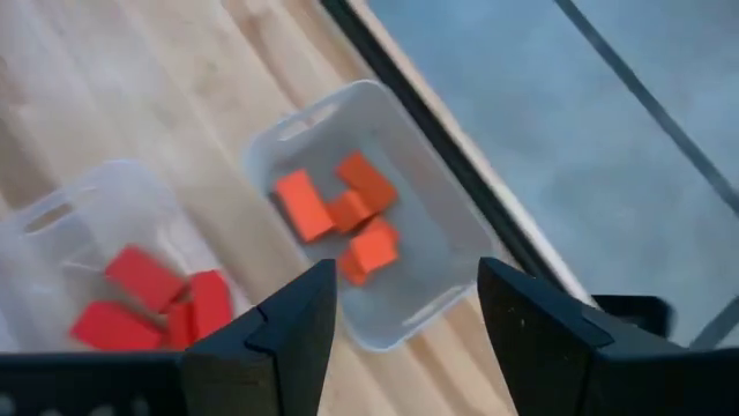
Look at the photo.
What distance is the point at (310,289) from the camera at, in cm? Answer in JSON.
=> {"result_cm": 8.3}
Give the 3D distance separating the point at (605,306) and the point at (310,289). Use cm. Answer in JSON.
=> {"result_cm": 43.0}
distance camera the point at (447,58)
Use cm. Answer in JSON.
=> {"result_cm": 147.0}
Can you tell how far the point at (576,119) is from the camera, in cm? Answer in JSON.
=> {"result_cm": 148.0}
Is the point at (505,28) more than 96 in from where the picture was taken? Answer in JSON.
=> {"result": false}
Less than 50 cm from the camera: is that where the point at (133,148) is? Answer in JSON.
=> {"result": true}
